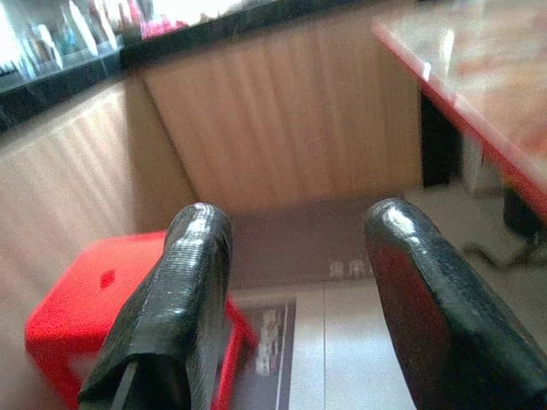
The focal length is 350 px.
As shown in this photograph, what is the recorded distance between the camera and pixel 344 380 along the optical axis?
35.09 inches

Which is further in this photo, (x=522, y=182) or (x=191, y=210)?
(x=522, y=182)

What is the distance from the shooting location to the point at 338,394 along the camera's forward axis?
866 mm

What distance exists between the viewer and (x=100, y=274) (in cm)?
76.8

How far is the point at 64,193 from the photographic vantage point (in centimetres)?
88.2

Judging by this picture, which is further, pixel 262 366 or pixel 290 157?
pixel 290 157

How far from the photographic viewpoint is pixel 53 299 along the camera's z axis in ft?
2.386

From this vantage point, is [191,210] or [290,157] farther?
[290,157]

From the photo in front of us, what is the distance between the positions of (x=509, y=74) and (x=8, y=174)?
0.915 m

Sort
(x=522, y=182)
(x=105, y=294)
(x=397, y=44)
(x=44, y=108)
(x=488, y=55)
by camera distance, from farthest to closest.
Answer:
(x=44, y=108)
(x=105, y=294)
(x=397, y=44)
(x=488, y=55)
(x=522, y=182)

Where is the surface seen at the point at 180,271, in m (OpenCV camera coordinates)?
(-0.019, 0.013, 0.066)

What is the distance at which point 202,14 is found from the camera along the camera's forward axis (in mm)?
1214

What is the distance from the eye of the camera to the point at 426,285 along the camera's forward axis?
6.5 centimetres

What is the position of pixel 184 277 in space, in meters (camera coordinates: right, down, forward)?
(-0.018, 0.013, 0.065)

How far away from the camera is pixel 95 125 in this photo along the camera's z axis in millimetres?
1010

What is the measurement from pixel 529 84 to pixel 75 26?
131.0 cm

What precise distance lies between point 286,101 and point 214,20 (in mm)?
367

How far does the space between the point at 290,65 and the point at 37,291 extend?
99.7cm

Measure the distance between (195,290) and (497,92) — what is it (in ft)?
1.168

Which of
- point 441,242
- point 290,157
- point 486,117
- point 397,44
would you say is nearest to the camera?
point 441,242

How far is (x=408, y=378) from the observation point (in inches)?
2.99

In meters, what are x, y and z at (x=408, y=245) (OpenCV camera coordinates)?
(0.028, 0.009, 0.076)

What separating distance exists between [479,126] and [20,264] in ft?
2.902
